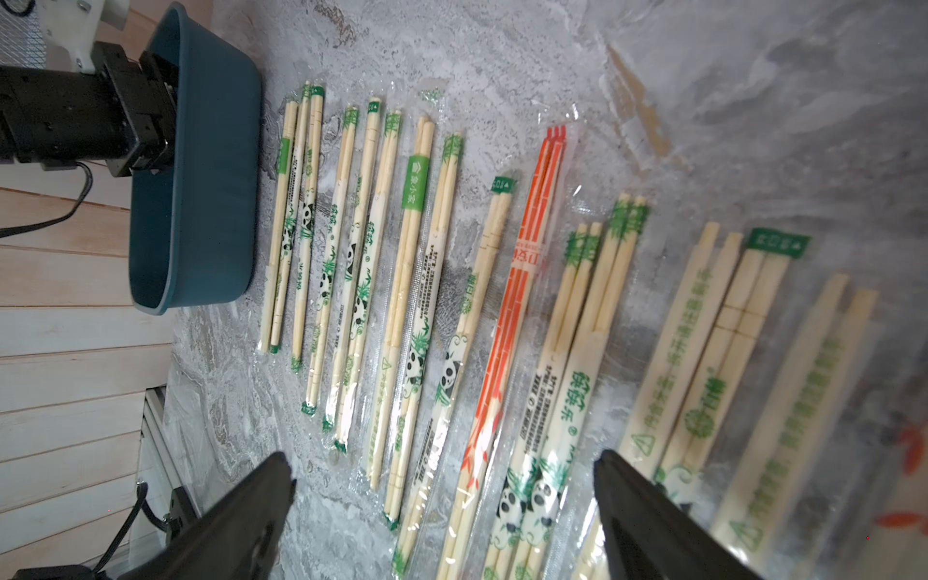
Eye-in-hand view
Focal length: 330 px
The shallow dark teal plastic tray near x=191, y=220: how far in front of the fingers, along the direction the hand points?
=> 18.2 cm
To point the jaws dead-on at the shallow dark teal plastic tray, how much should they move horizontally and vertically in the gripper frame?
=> Left: 20.1 cm, then up: 1.8 cm
